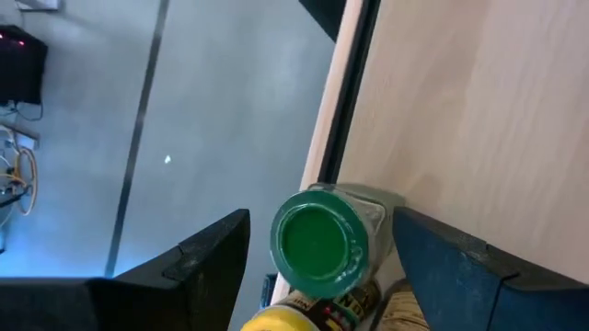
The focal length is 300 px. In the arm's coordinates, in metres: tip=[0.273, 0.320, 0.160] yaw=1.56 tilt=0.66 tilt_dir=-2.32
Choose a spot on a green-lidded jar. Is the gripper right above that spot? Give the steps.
Green-lidded jar: pixel (317, 244)
Going straight down, the gripper lands at: (334, 217)
Error right in the image ≈ -0.008 m
Error up in the image ≈ -0.011 m
Image right, in the arm's axes = (cos(yaw), sin(yaw)) = (cos(1.56), sin(1.56)) = (0.011, 1.000)
Image up, in the arm's axes = (-sin(yaw), cos(yaw)) = (-1.000, 0.011)
Move = error right · image right + error up · image up = -0.008 · (0.011, 1.000) + (-0.011) · (-1.000, 0.011) = (0.011, -0.008) m
New position = tip + move = (0.273, 0.320) + (0.011, -0.008) = (0.284, 0.312) m
Length of the move = √(0.011² + (-0.008)²) = 0.014 m
Lined up (within 0.02 m)? 0.014 < 0.02, so yes
